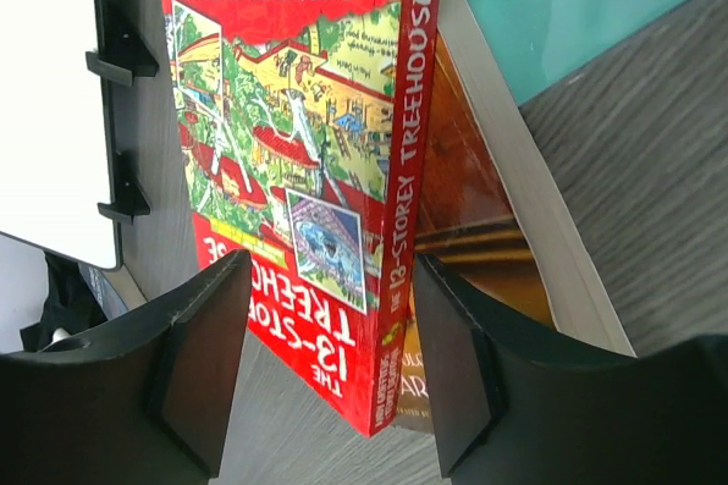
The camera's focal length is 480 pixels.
fingertip-to-red book distance: 7 centimetres
